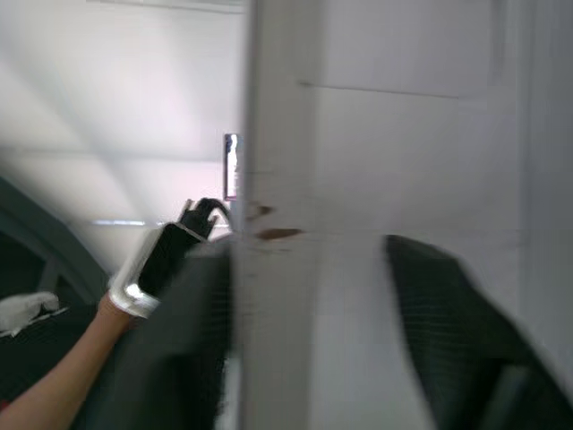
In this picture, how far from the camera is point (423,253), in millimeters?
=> Close to 87 millimeters.
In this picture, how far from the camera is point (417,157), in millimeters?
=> Close to 112 millimeters.
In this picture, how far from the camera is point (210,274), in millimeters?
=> Close to 78 millimeters.
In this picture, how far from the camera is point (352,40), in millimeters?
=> Close to 112 millimeters.
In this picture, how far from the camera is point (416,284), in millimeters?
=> Close to 83 millimeters.
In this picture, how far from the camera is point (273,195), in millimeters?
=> Close to 95 millimeters.
